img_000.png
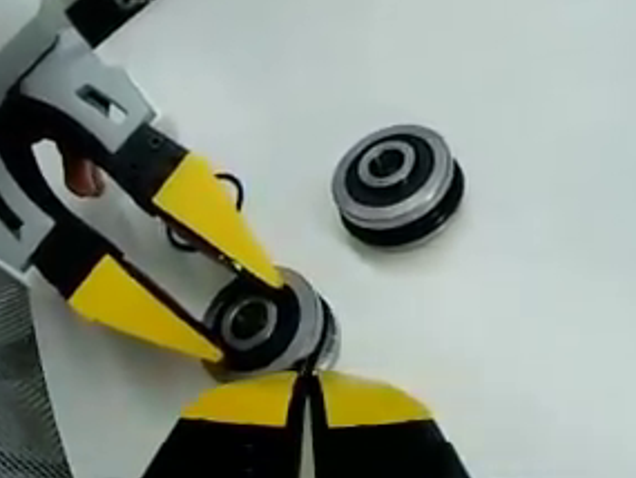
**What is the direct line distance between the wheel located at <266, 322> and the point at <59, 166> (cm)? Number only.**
28.9

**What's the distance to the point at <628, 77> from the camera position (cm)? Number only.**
14.6

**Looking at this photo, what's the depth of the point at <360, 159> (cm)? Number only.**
16.0

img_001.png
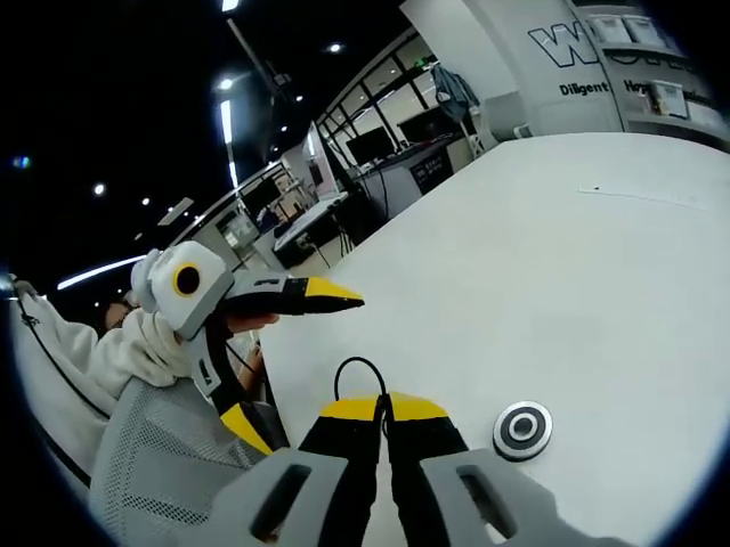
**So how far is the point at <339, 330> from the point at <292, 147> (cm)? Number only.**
521.3

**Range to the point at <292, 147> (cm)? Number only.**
433.5

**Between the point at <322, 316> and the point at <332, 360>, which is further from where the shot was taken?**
point at <322, 316>

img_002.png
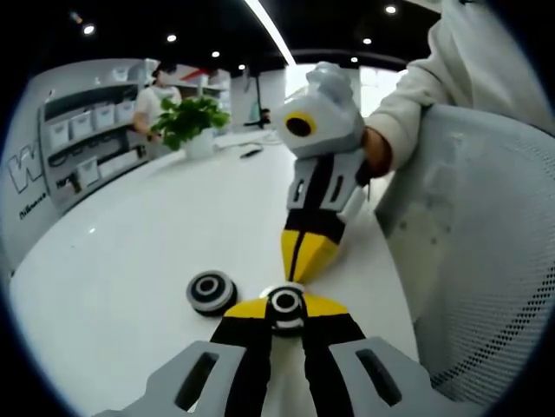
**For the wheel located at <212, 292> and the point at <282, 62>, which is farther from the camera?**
point at <282, 62>

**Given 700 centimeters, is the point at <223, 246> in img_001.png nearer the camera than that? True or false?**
True.

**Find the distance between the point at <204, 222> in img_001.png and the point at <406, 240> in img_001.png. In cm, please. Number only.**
541.8

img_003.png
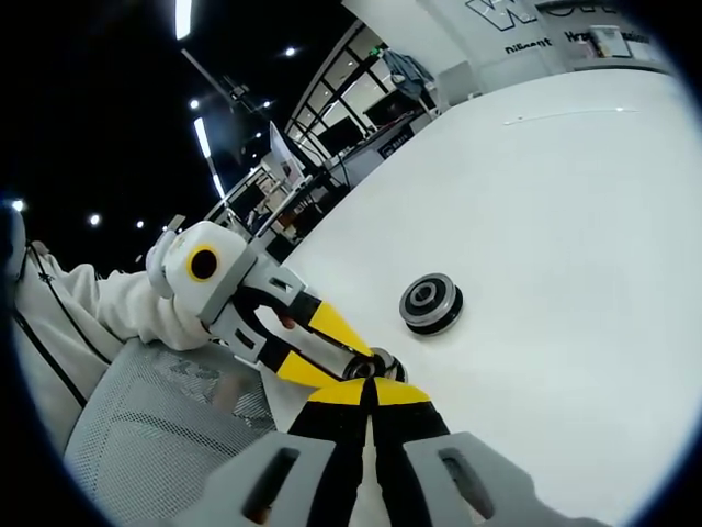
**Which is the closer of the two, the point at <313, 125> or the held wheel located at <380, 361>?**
held wheel located at <380, 361>

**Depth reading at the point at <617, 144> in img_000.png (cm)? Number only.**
13.5

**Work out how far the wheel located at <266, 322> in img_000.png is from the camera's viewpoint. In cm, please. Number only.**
13.6

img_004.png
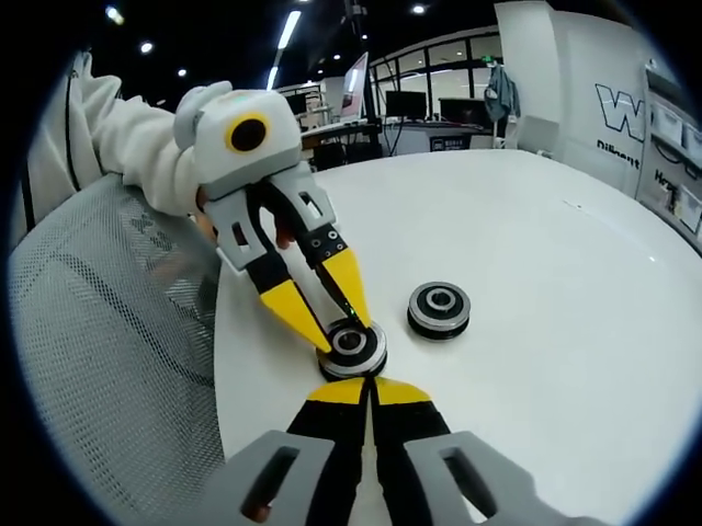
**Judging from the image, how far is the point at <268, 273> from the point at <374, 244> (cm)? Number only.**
13.9

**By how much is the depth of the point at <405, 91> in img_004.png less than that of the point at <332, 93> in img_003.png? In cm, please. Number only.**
127.8

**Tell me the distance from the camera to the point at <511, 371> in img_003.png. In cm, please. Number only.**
9.2

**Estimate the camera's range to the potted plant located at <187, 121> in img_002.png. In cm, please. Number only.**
61.0

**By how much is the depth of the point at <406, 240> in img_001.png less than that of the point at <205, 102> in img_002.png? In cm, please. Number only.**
15.7

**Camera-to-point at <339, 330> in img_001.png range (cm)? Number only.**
34.8

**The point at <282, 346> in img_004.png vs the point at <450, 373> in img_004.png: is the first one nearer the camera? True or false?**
False.

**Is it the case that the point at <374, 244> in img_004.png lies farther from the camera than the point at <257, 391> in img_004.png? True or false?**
True.

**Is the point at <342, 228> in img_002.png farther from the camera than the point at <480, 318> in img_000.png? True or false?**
True.

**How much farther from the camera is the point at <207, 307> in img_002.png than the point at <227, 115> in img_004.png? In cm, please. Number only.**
3.1

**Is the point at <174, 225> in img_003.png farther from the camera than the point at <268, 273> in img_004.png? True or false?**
True.

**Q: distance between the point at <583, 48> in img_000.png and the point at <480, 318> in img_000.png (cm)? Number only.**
12.5

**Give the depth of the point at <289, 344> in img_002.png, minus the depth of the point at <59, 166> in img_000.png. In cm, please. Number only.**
-22.9

